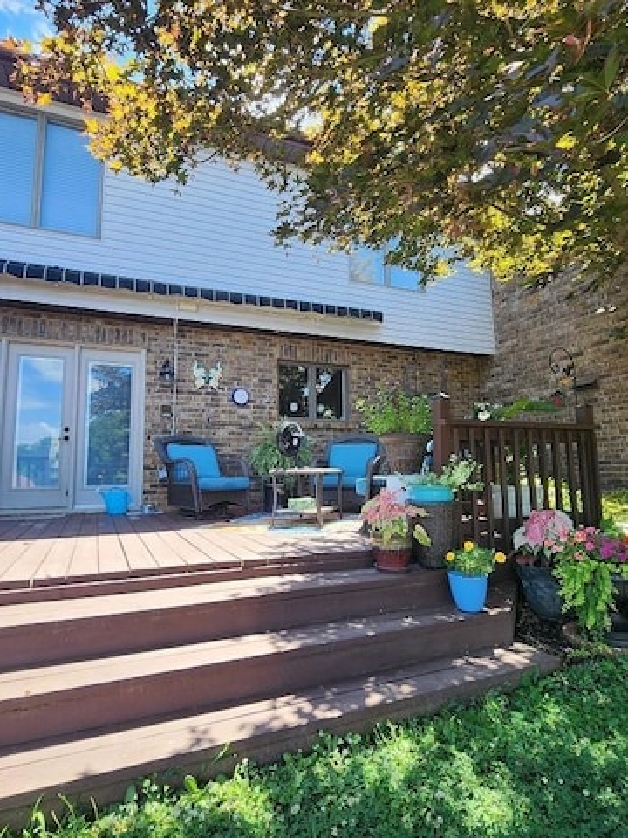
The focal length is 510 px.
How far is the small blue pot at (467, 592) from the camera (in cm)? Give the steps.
Edges: (467, 574), (467, 613)
Actual size ≈ 23.9 cm
Size in pixels = 613 - 574 = 39 px
Distance from the camera = focal length * actual size / size in pixels = 510 * 23.9 / 39 = 312.5 cm
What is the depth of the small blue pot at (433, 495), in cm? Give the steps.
Edges: (407, 494), (454, 494)
Actual size ≈ 31.7 cm
Size in pixels = 454 - 407 = 47 px
Distance from the camera = focal length * actual size / size in pixels = 510 * 31.7 / 47 = 344.0 cm
